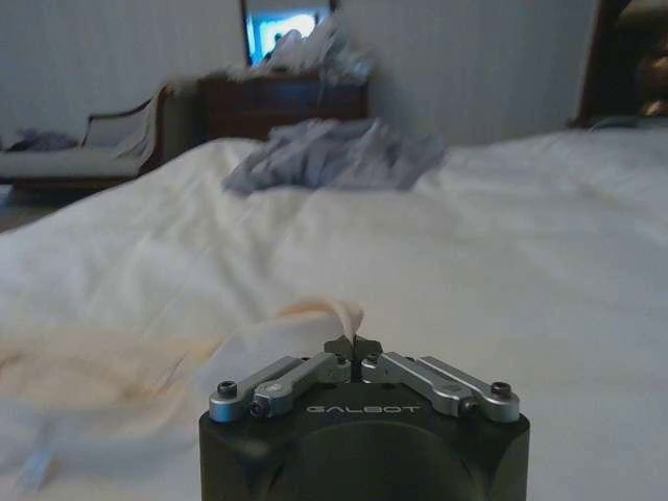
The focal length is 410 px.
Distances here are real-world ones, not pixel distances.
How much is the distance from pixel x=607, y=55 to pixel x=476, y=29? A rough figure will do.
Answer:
~0.90 m
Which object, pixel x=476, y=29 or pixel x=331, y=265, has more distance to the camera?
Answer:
pixel x=476, y=29
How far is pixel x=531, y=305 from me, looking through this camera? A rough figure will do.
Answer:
~0.41 m
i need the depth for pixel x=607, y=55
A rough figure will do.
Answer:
~2.77 m
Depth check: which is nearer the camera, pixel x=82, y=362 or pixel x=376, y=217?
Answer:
pixel x=82, y=362
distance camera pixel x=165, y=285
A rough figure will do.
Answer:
~0.48 m
